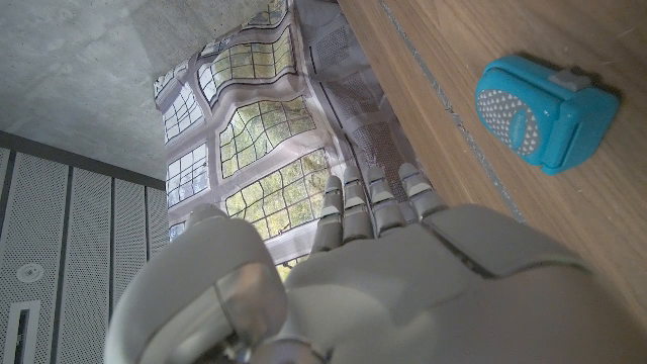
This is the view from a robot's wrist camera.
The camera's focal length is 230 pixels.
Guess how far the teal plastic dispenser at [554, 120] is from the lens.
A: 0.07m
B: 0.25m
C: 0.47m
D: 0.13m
D
